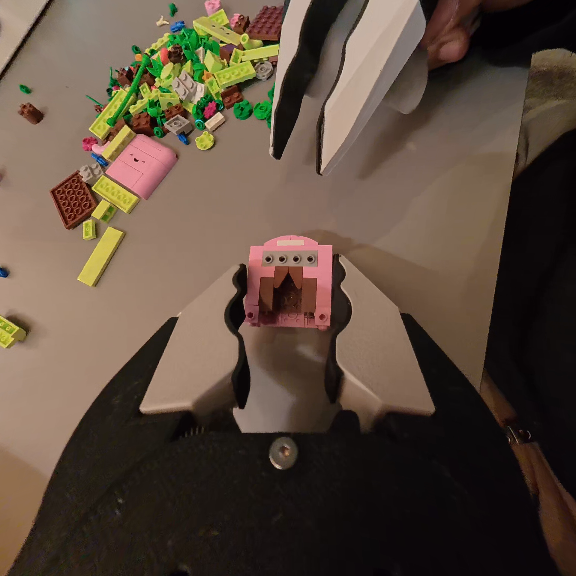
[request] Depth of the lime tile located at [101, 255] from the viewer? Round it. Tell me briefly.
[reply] The camera sees the lime tile located at [101, 255] at a depth of 8 inches.
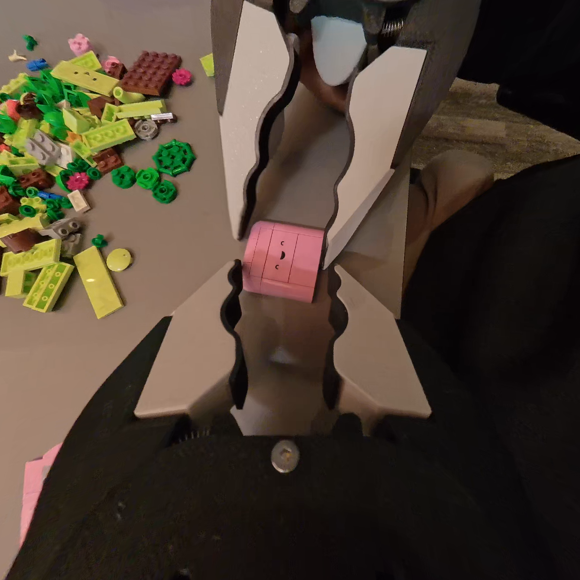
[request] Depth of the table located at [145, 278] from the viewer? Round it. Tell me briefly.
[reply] The camera sees the table located at [145, 278] at a depth of 6 inches.
